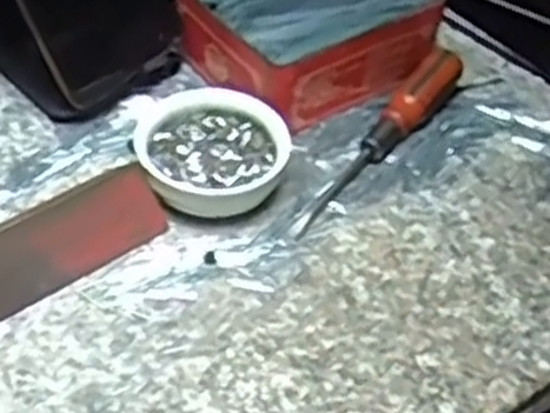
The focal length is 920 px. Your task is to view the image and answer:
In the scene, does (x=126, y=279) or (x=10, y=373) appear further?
(x=126, y=279)

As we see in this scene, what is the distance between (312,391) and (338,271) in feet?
0.225

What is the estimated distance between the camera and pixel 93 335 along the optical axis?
39.5 cm

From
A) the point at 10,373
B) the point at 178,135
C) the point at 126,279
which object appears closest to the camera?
the point at 10,373

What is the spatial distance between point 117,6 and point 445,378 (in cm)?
25.3

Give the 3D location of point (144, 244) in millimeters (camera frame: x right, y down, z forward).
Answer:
(-62, 18, 435)

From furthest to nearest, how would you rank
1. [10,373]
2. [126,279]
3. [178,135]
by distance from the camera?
[178,135] → [126,279] → [10,373]

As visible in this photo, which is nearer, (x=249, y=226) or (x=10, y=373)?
(x=10, y=373)

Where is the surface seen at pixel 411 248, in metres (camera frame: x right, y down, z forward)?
(0.065, 0.021, 0.447)

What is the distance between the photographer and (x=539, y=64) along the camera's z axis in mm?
551

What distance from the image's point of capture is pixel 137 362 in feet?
1.267

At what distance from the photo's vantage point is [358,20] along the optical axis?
1.644ft

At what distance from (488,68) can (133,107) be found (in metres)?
0.207

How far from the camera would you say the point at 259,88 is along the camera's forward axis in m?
0.471

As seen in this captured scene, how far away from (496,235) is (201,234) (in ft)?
0.470

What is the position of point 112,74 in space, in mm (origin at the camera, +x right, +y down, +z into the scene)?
(-85, -69, 484)

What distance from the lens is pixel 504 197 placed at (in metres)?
0.477

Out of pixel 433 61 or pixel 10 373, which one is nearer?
pixel 10 373

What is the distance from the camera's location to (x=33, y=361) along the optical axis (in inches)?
15.05

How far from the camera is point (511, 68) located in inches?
21.73

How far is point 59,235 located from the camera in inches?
16.10

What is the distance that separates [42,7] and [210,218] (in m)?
0.133

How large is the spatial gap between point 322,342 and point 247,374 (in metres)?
0.037
